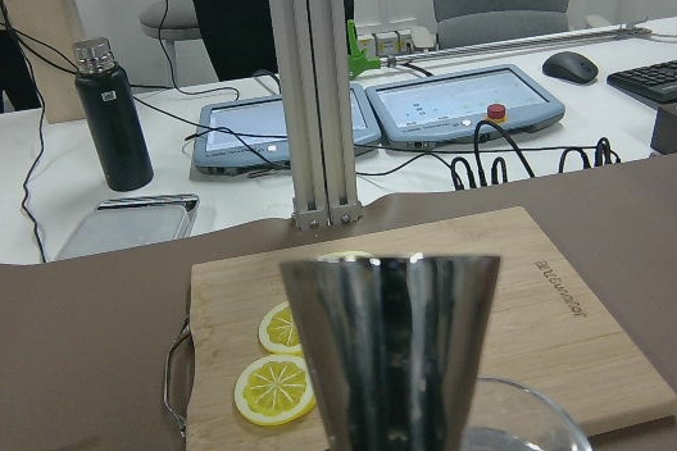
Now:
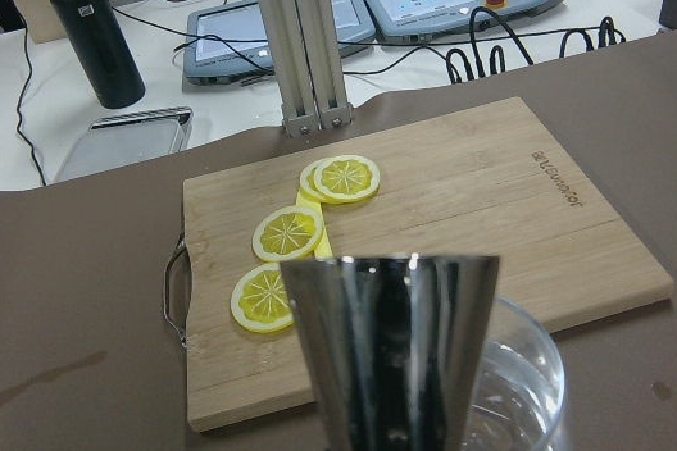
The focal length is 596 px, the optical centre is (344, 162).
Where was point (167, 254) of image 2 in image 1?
[169, 339]
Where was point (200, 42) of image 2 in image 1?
[212, 134]
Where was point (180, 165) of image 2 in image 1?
[188, 250]
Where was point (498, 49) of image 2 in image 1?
[500, 160]
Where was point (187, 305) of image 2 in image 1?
[188, 393]
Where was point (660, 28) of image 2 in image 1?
[652, 152]
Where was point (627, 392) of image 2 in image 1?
out of view
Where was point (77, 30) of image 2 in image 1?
[97, 113]
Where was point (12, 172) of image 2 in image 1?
[12, 247]
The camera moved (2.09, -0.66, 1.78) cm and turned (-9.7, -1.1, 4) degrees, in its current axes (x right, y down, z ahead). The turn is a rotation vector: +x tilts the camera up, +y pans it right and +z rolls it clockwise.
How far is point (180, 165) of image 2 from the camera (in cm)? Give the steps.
Match in image 1: (188, 250)
Lens distortion: small
Without the rotation = (188, 250) rotated by (9.7, 1.1, -4) degrees = (205, 158)
Shift in x = 205 - 180 = 25 px
Pixels from centre = 205 - 344 = -139 px
Depth = (focal length · move right - pixels from centre · move ahead) / shift = (596 · 2.09 - (-139) · 1.78) / 25 = (1245.64 - (-247.42)) / 25 = 1493.06 / 25 = 59.7 cm
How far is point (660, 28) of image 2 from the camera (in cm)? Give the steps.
Match in image 1: (652, 152)
Lens distortion: small
Without the rotation = (652, 152) rotated by (9.7, 1.1, -4) degrees = (668, 26)
Shift in x = 668 - 660 = 8 px, too small to triangulate
Depth ≈ 85.5 cm
